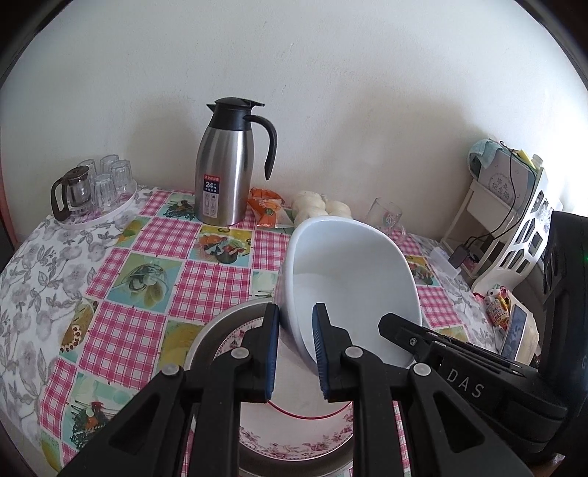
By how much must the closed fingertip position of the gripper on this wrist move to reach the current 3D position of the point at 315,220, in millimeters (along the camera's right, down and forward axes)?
(14, -55, 14)

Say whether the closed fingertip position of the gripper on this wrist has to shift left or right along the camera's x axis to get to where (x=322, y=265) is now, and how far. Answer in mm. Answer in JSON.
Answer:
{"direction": "right", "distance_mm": 25}

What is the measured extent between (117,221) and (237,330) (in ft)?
1.365

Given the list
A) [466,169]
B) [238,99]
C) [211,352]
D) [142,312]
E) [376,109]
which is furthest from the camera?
[466,169]

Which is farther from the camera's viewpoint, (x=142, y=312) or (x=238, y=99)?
(x=238, y=99)

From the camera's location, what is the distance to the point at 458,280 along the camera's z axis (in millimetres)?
559

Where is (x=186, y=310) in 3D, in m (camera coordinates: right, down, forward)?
(-0.161, 0.089, 0.306)

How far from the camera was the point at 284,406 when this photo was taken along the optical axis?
0.155 metres

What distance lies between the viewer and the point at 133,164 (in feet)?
1.684

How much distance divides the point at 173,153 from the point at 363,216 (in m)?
0.607

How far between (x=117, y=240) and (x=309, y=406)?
0.458m

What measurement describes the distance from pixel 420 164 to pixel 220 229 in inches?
24.18

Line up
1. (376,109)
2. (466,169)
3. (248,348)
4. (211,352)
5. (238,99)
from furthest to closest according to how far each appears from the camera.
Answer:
(466,169) > (376,109) > (238,99) > (211,352) > (248,348)

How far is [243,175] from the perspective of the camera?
44.1 cm

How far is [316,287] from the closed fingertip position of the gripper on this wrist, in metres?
0.059

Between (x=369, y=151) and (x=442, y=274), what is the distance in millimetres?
416

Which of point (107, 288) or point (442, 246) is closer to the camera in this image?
point (107, 288)

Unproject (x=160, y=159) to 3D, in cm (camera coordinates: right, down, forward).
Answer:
(-37.5, -26.4, 52.0)

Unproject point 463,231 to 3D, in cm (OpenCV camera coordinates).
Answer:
(68.9, -8.6, 72.0)

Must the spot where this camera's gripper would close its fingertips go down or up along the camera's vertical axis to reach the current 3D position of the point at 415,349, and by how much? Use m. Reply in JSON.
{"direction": "down", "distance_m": 0.027}

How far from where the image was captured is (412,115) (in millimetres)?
491

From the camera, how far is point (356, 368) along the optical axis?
69 millimetres

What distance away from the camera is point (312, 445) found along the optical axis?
169mm

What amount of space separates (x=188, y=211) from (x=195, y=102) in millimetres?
290

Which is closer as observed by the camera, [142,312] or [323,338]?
[323,338]

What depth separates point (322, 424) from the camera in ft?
0.641

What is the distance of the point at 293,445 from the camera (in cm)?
16.9
